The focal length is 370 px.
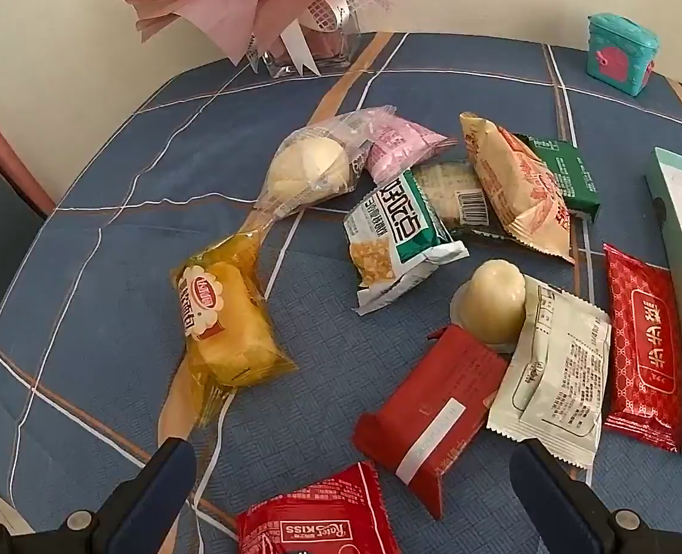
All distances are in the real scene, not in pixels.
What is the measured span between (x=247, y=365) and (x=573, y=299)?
17.4 cm

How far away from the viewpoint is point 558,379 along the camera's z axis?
137mm

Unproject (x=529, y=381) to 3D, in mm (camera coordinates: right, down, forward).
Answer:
(81, 43, 140)

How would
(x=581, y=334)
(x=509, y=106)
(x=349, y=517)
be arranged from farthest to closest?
(x=509, y=106)
(x=581, y=334)
(x=349, y=517)

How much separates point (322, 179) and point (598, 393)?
0.194 meters

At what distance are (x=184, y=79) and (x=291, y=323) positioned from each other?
0.585m

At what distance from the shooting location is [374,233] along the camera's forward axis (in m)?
0.207

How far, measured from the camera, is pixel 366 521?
0.128 m

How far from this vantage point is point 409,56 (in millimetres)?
397

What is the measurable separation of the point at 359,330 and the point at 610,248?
167 millimetres

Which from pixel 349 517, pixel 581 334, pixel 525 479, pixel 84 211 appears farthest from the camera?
pixel 84 211

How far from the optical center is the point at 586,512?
0.055 m

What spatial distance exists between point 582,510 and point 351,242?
180 mm

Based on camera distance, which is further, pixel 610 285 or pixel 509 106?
pixel 509 106

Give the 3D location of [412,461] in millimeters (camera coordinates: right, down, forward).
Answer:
(30, 77, 140)

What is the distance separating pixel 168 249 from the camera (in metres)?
0.285

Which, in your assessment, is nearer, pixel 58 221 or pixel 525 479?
pixel 525 479

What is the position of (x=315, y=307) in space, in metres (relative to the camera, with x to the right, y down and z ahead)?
(-0.016, 0.018, 0.222)

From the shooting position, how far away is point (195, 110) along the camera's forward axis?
0.449 m

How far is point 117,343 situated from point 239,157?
0.202 m

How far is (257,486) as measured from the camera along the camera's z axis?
0.550 feet

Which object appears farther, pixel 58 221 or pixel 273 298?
pixel 58 221

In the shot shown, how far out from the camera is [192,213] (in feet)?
0.994
